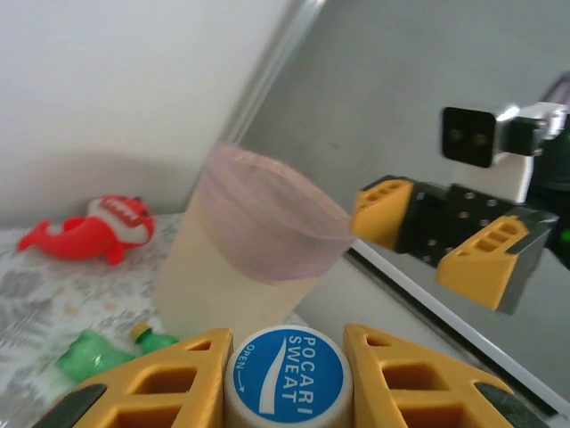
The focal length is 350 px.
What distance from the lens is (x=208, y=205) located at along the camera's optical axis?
0.525 metres

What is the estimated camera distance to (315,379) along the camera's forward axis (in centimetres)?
6.5

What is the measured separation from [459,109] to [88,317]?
56.4cm

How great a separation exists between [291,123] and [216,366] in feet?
2.995

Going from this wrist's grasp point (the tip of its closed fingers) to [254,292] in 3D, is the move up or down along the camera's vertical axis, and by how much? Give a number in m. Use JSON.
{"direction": "down", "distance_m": 0.080}

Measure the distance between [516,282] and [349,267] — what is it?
72.6 centimetres

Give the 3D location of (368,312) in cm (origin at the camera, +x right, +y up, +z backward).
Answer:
(22.5, -25.3, -90.2)

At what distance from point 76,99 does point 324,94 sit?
0.557m

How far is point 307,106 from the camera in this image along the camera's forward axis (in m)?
0.914

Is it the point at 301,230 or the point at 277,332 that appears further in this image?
the point at 301,230

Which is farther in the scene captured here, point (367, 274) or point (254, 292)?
point (367, 274)

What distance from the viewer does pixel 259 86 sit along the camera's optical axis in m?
0.921

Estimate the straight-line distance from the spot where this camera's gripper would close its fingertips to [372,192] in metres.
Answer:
0.196

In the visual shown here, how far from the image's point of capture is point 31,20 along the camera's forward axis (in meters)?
0.488

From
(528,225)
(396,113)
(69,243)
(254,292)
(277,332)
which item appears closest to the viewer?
(277,332)

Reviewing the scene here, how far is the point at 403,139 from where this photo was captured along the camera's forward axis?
808 mm

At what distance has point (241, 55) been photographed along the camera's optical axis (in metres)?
0.842

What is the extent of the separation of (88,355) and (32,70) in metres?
0.426

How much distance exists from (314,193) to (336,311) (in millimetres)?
404

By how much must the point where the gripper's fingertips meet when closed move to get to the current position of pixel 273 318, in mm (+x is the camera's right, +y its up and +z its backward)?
(-14, -137, -485)

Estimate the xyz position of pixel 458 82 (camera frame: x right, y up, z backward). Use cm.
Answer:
(38.0, 28.2, -74.5)

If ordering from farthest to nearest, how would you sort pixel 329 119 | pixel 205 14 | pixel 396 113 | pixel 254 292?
pixel 329 119
pixel 396 113
pixel 205 14
pixel 254 292

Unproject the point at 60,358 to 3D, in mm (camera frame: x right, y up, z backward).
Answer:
(-269, -176, -422)

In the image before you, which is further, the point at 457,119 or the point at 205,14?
the point at 205,14

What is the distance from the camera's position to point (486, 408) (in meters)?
0.054

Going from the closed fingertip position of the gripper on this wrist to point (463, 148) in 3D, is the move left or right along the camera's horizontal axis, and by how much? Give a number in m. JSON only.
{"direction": "right", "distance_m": 0.128}

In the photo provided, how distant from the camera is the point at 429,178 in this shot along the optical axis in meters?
0.789
